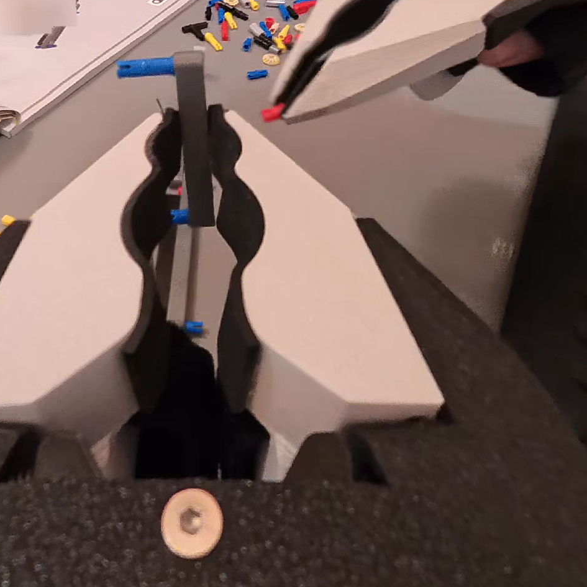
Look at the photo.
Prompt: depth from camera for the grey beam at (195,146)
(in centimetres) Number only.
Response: 13.3

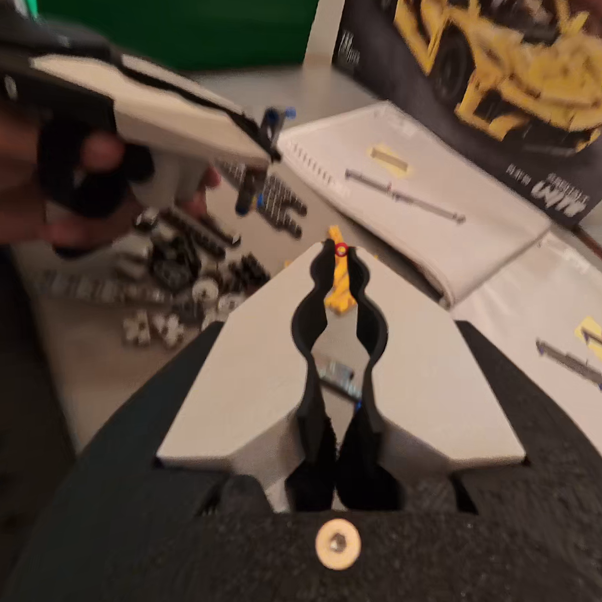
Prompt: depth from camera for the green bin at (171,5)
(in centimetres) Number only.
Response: 37.2

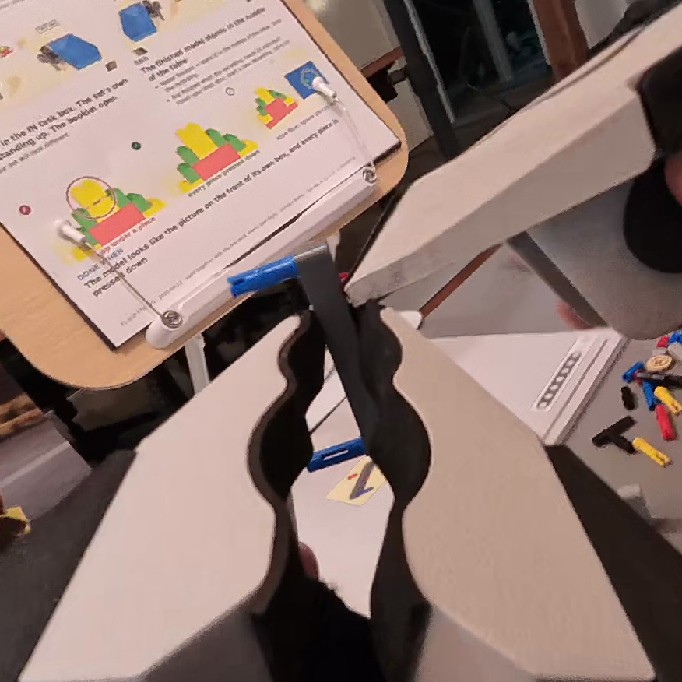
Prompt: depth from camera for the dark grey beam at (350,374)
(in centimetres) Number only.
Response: 14.2

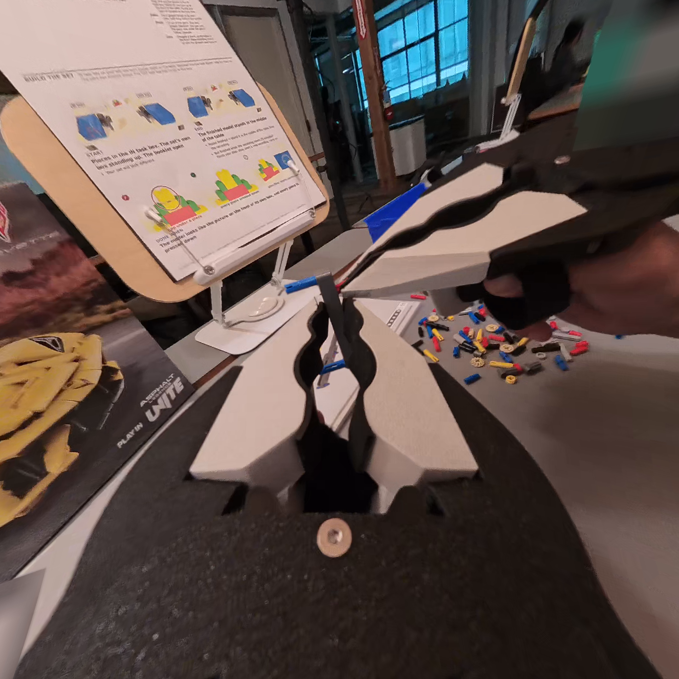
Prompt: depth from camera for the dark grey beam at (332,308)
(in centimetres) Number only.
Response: 14.0

